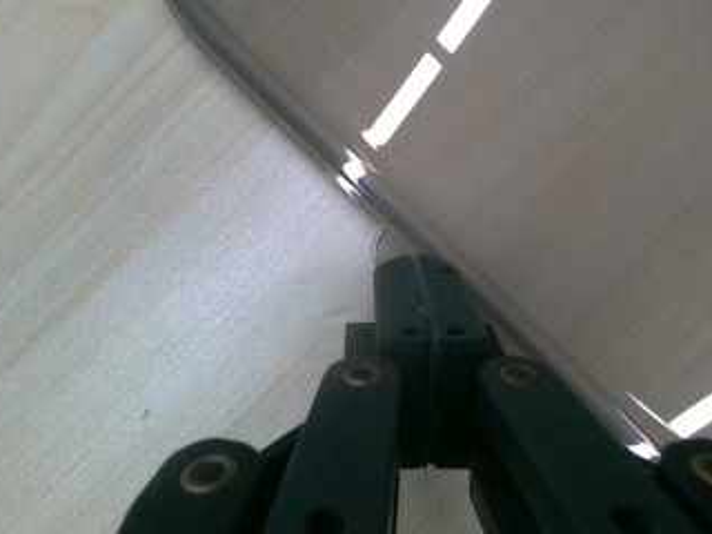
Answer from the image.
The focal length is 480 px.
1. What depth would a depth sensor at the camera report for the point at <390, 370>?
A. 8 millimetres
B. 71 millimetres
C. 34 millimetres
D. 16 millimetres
B
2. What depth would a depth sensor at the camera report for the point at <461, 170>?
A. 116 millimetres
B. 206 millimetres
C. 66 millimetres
A
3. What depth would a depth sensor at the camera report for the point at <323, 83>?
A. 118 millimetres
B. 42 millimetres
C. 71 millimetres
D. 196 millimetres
A
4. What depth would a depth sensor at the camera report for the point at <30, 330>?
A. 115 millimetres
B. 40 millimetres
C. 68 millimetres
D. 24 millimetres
A
